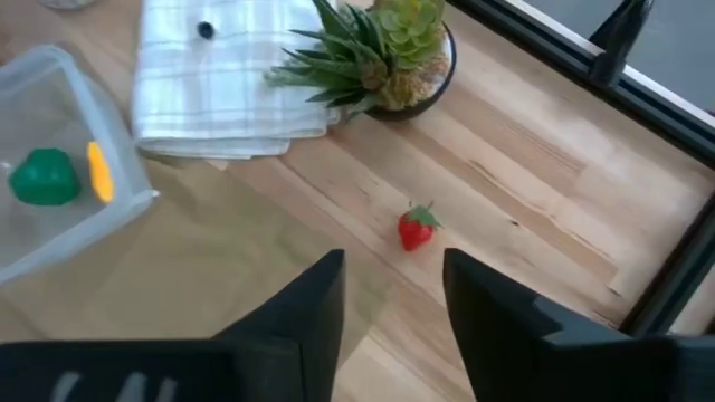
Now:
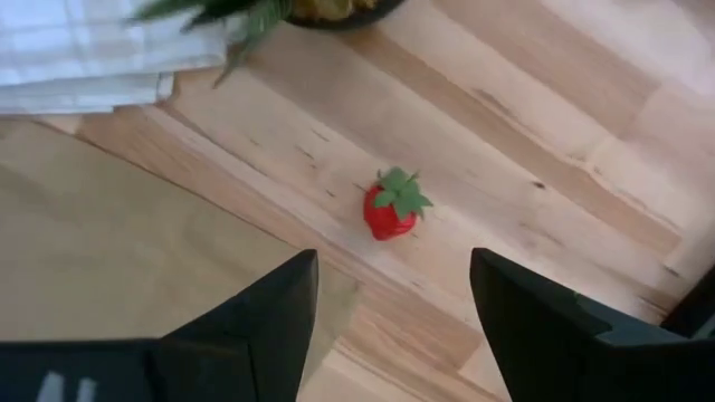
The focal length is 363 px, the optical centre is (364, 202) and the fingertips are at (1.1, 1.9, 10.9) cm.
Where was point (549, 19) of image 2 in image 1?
[513, 124]
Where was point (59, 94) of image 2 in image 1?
[223, 146]
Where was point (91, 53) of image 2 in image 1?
[252, 124]
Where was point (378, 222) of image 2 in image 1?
[406, 237]
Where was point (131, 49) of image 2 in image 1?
[274, 123]
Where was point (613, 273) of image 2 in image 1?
[574, 290]
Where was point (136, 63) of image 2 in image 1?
[275, 131]
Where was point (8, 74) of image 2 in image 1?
[203, 133]
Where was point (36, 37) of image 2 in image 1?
[225, 113]
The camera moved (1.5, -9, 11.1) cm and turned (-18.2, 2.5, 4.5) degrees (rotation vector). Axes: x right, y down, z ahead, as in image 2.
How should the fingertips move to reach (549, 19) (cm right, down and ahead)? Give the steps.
In image 1: (513, 124)
Lens distortion: small
With the camera's turn undone = (513, 124) rotated by (18.2, -2.5, -4.5) degrees = (501, -21)
Shift in x = 501 − 549 = -48 px
Pixels from centre = 501 − 364 = 137 px
Depth = (focal length × move right − pixels from centre × move ahead) / shift = (363 × 1.5 − 137 × 11.1) / (-48) = (544.5 − 1520.7) / (-48) = -976.2 / (-48) = 20.3 cm
Right of the camera = (x − centre x) × depth / focal length = (549 − 364) × 20.3 / 363 = 10.3 cm
Down from the camera = (y − centre y) × depth / focal length = (19 − 202) × 20.3 / 363 = -10.2 cm
From the fingertips = (right, down, depth) − fingertips = (10.3, -10.2, 20.3) − (1.1, 1.9, 10.9) = (9.2, -12.1, 9.4) cm
Between the fingers? no
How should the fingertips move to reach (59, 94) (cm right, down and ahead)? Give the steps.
In image 1: (223, 146)
Lens distortion: small
With the camera's turn undone = (223, 146) rotated by (18.2, -2.5, -4.5) degrees = (179, 29)
Shift in x = 179 − 59 = 120 px
Pixels from centre = 179 − 364 = -185 px
Depth = (focal length × move right − pixels from centre × move ahead) / shift = (363 × 1.5 − (-185) × 11.1) / 120 = (544.5 − (-2053.5)) / 120 = 2598 / 120 = 21.6 cm
Right of the camera ≈ -18.4 cm
Down from the camera ≈ -6.5 cm
From the fingertips = (right, down, depth) − fingertips = (-18.4, -6.5, 21.6) − (1.1, 1.9, 10.9) = (-19.5, -8.4, 10.7) cm
Between the fingers? no
